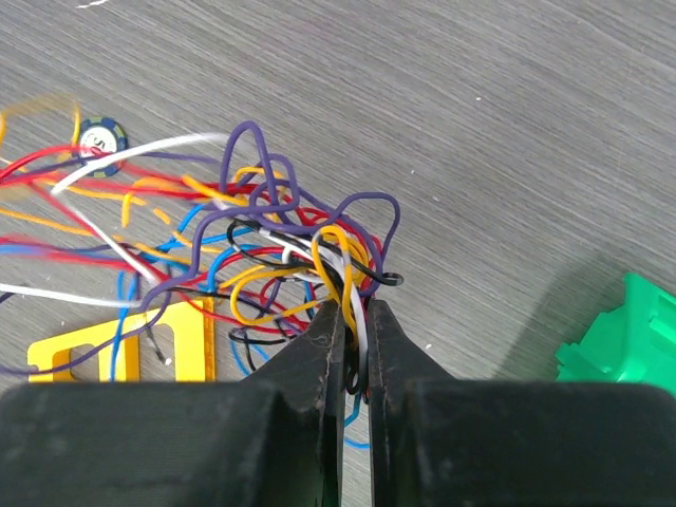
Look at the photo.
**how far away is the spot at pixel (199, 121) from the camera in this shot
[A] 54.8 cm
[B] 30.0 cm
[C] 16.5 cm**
B

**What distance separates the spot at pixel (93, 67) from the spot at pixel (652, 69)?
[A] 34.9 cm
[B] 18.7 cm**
A

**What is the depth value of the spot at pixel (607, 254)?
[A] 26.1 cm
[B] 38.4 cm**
A

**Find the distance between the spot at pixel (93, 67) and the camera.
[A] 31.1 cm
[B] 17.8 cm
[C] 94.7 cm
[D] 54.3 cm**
A

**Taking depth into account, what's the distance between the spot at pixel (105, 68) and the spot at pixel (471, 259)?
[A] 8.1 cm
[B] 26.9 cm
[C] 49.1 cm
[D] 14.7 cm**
B

